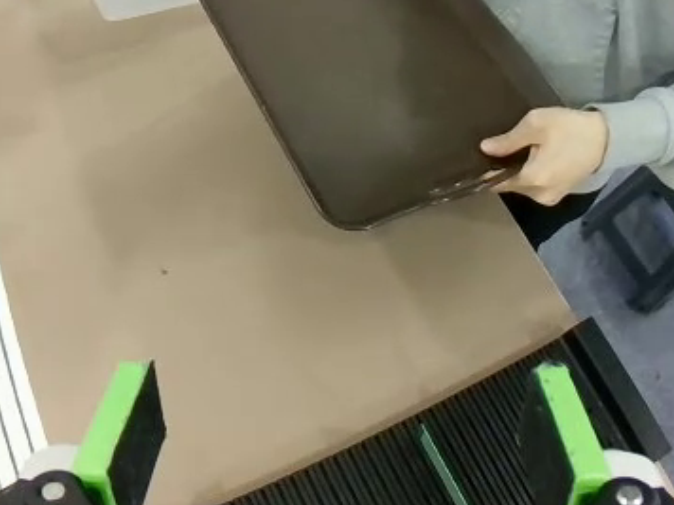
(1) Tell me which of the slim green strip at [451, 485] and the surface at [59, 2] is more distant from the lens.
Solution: surface at [59, 2]
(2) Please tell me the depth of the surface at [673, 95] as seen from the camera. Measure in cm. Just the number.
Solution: 58.8
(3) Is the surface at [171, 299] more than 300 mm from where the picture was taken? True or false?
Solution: True
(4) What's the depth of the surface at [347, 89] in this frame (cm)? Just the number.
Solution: 64.7
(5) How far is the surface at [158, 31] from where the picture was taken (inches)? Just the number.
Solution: 35.5
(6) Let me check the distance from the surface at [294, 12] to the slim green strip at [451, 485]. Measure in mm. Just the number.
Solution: 504
